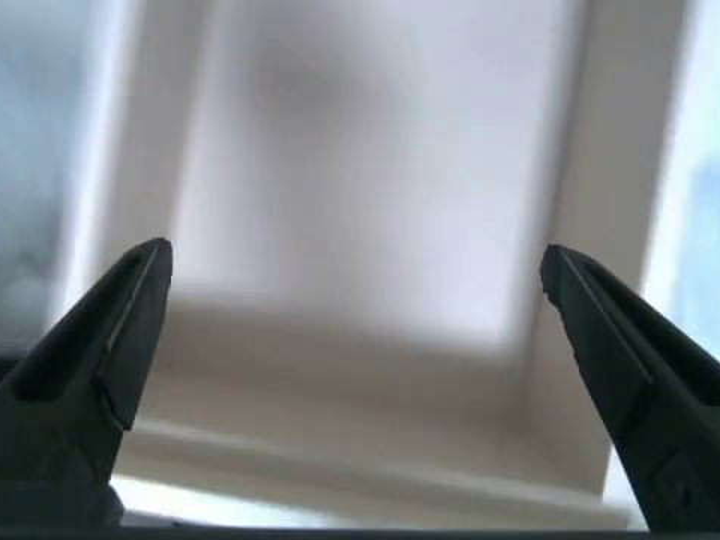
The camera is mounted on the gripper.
* **lens-to-surface at column 356, row 357 distance:** 441 mm
* **measured depth of the surface at column 282, row 179:** 446 mm
* **the surface at column 185, row 267 distance to camera:** 433 mm
* **distance camera to the surface at column 381, row 221:** 446 mm
* **depth to the surface at column 380, row 383:** 442 mm
* **the surface at column 456, row 168 camera range:** 448 mm
